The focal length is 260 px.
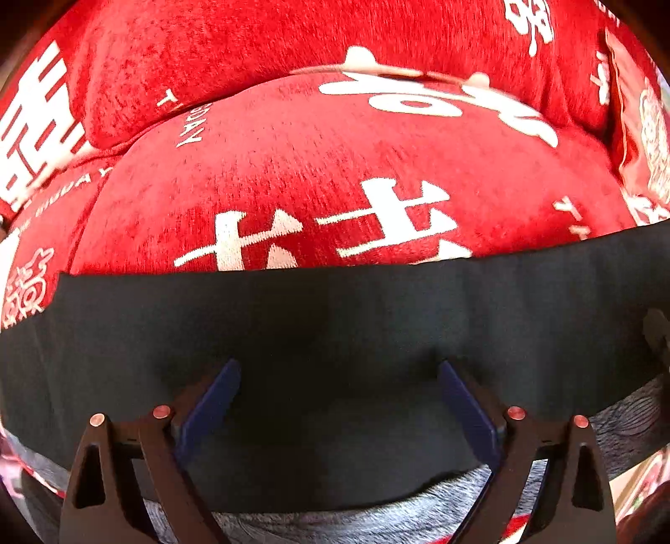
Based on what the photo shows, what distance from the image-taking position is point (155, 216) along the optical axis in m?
0.17

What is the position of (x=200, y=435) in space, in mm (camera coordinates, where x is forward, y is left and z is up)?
(70, 48, -52)

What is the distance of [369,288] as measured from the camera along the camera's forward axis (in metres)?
0.12

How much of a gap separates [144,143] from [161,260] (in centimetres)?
23.9

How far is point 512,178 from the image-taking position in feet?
0.62

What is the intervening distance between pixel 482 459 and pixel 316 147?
0.751 feet

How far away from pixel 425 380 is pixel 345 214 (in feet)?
0.37

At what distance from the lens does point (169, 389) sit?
0.10 meters

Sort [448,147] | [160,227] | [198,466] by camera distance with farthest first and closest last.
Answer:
[448,147] → [160,227] → [198,466]

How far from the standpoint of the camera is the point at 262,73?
0.775 ft

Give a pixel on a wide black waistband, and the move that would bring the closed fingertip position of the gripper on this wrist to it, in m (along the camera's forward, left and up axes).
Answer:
[335,317], offset (-0.013, 0.001, 0.020)

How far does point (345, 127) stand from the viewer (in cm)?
21.0

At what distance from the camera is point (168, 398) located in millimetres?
103

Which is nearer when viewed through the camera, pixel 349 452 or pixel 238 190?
pixel 349 452

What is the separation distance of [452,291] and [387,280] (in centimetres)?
3.4

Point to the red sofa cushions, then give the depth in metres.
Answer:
(292,167), 0.185 metres

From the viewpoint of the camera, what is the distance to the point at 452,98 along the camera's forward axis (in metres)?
0.26

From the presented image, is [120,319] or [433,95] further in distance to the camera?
[433,95]

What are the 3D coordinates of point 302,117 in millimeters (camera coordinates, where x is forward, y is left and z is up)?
(220, 35, 171)
